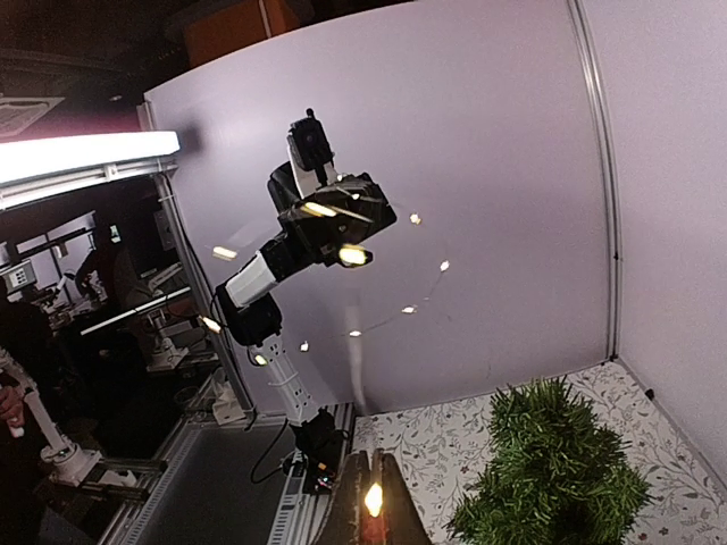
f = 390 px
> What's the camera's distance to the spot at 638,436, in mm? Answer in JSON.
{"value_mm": 607}
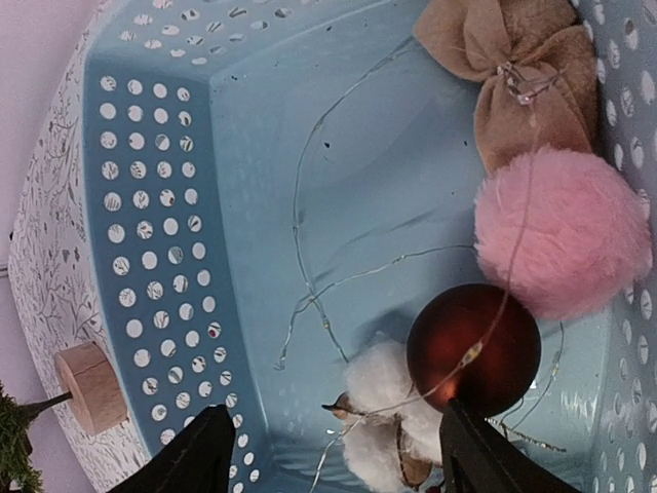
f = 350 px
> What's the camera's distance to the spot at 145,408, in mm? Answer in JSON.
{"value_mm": 139}
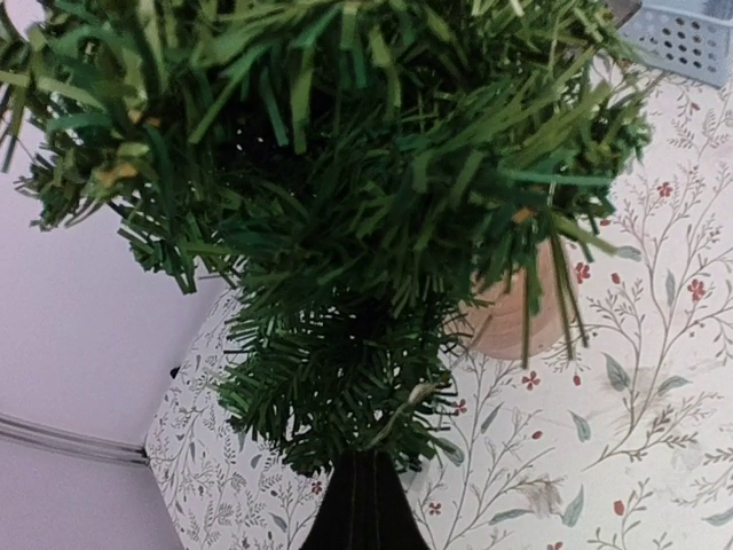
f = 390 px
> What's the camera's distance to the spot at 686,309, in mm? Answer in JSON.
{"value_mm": 214}
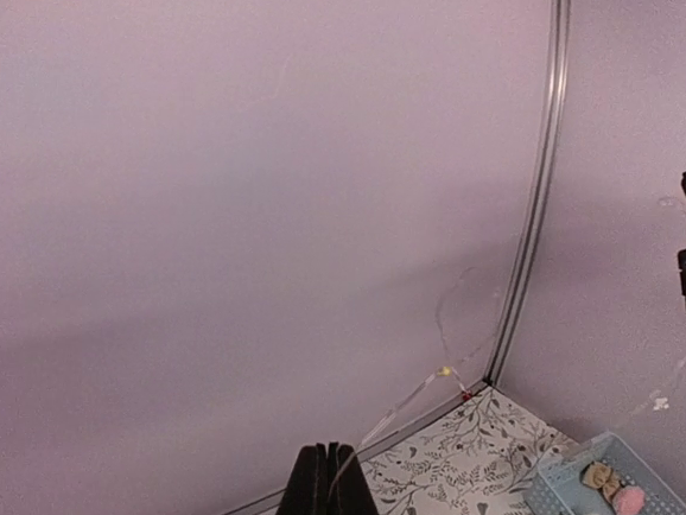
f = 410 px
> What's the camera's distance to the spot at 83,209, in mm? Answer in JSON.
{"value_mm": 288}
